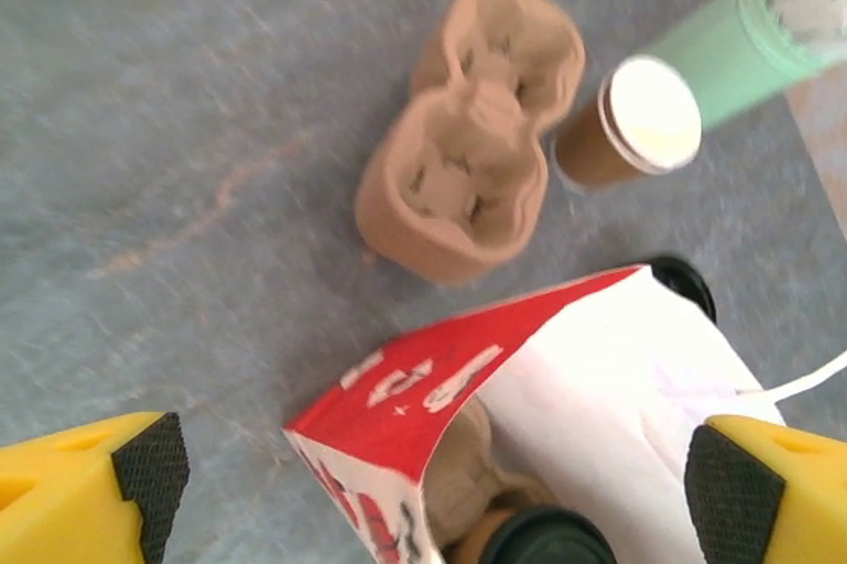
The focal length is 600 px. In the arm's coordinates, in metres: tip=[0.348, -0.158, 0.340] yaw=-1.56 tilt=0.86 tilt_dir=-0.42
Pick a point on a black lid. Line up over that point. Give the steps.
Black lid: at (546, 544)
Spot straight below the gripper: (219, 419)
Error right in the picture ≈ 0.163 m
Error up in the picture ≈ -0.066 m
Picture right, in the arm's axes = (cos(yaw), sin(yaw)) = (cos(-1.56), sin(-1.56)) = (0.011, -1.000)
Picture up, in the arm's axes = (-sin(yaw), cos(yaw)) = (1.000, 0.011)
Move = error right * picture right + error up * picture up = 0.163 * (0.011, -1.000) + (-0.066) * (1.000, 0.011) = (-0.064, -0.164) m
New position = tip + move = (0.348, -0.158) + (-0.064, -0.164) = (0.284, -0.322) m
Distance to move = sqrt((-0.064)^2 + (-0.164)^2) = 0.176 m
Lined up to begin with (within 0.02 m)? 0.176 >= 0.02, so no
